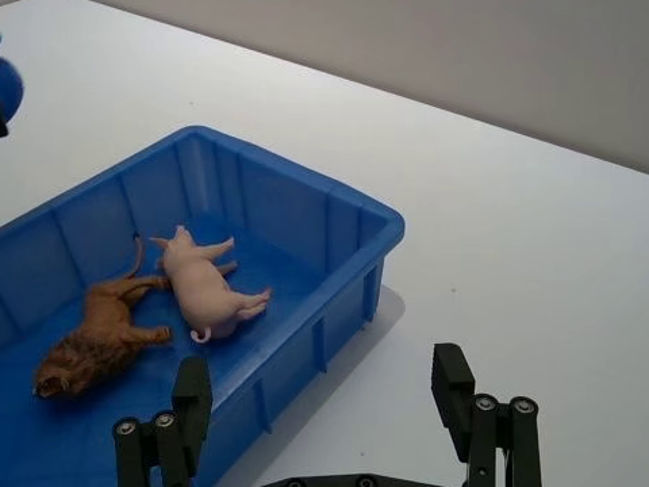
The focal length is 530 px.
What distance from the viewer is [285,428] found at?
0.28 m

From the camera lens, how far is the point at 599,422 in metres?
0.29

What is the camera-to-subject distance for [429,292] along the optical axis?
0.35 meters

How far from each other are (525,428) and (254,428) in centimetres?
15.9

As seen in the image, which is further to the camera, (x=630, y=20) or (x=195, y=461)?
(x=630, y=20)

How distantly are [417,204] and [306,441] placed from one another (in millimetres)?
214

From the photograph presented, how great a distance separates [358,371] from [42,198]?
29.7 centimetres

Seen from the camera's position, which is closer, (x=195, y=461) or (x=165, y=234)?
(x=195, y=461)

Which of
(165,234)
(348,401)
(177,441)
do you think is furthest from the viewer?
(165,234)

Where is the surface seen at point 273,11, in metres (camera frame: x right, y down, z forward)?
(-0.058, -0.266, 0.601)

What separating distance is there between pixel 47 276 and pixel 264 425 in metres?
0.16

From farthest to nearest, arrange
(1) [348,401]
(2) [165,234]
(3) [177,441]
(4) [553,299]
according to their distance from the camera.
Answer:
(2) [165,234] > (4) [553,299] > (1) [348,401] > (3) [177,441]

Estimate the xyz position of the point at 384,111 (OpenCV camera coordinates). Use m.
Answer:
(0.060, -0.133, 0.534)

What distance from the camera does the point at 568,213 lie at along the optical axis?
0.41 metres

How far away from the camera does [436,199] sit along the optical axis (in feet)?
1.40

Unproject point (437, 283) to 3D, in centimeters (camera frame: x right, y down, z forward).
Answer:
(7.5, 2.7, 36.1)

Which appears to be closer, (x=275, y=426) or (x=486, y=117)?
(x=275, y=426)

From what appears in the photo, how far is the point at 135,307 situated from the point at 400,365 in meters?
0.17

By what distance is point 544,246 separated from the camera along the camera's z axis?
15.23 inches

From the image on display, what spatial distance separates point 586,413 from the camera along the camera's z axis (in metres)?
0.29

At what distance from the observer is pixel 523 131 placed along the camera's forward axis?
50.7 centimetres

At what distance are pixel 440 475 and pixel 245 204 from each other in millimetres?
211

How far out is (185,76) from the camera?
0.59 m
